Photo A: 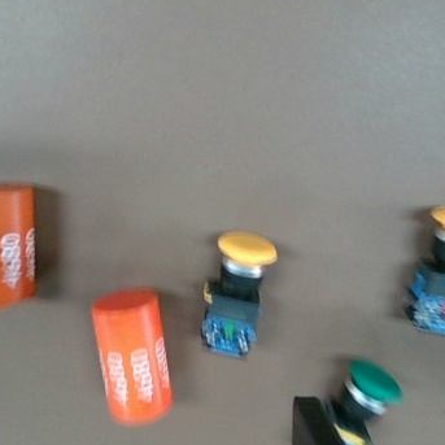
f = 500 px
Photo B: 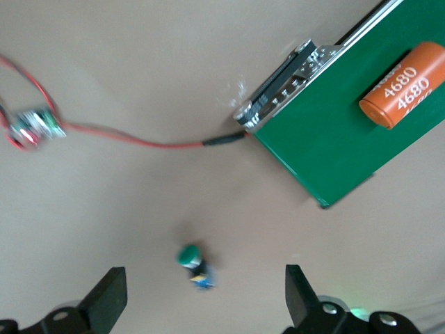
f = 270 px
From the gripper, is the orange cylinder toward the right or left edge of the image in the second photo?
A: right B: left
A
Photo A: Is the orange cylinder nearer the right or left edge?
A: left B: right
A
